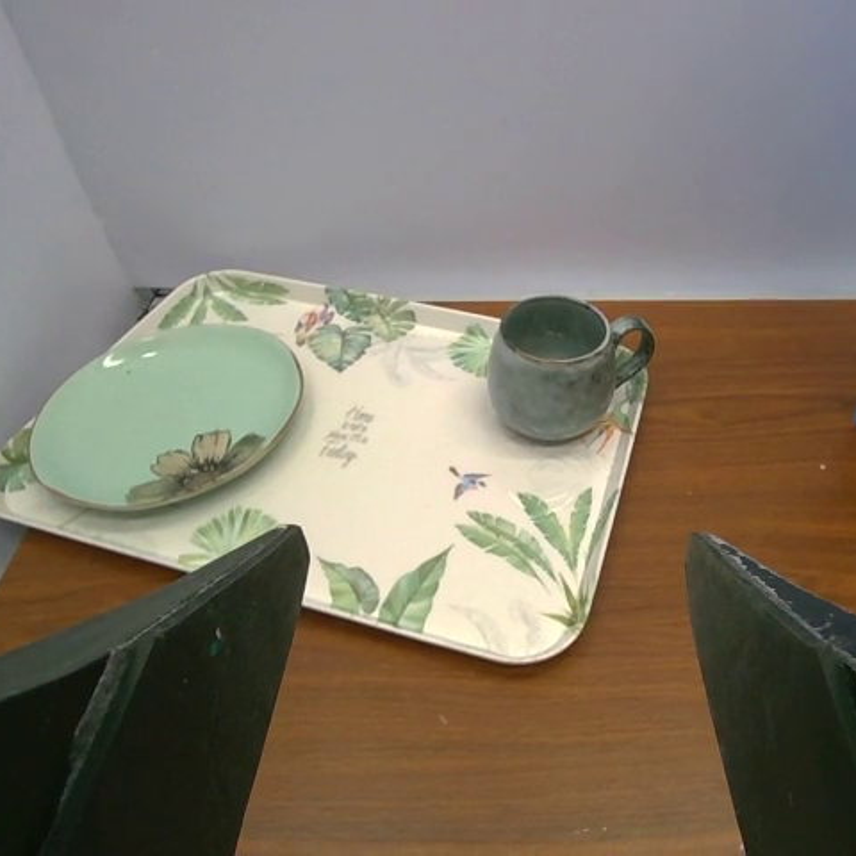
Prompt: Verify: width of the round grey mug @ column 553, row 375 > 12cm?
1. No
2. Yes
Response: 1

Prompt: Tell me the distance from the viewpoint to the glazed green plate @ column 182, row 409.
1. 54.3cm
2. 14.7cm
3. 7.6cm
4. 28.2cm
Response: 1

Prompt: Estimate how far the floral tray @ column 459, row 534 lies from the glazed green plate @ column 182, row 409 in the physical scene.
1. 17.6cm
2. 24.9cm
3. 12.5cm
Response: 2

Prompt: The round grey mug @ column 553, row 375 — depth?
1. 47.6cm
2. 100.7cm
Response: 1

